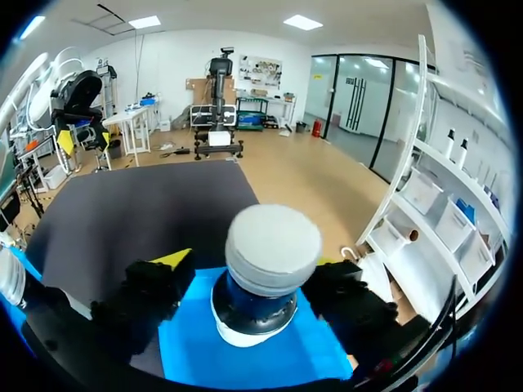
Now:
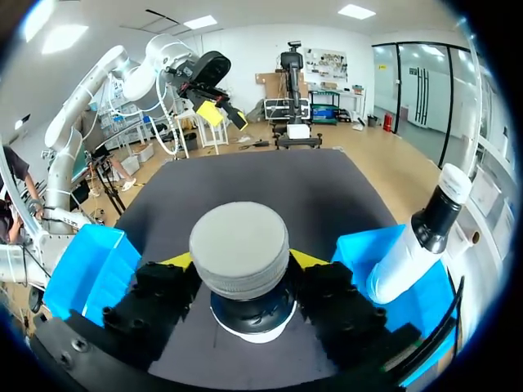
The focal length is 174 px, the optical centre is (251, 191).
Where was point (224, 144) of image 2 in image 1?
[146, 151]
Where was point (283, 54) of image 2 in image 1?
[214, 60]
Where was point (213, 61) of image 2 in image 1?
[81, 83]
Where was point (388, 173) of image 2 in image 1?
[312, 178]
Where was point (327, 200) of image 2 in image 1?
[193, 222]
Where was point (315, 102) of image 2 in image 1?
[242, 109]
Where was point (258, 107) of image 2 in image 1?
[185, 113]
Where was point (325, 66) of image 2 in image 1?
[258, 73]
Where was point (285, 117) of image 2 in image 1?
[208, 123]
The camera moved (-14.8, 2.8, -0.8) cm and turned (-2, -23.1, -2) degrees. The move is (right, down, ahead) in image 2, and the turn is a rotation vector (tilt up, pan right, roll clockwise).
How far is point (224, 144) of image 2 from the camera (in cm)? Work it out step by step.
Match in image 1: (146, 151)
Lens distortion: too large to triangulate
Depth ≈ 283.9 cm
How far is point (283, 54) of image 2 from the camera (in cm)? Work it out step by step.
Match in image 1: (214, 60)
Lens distortion: too large to triangulate
Depth ≈ 174.1 cm
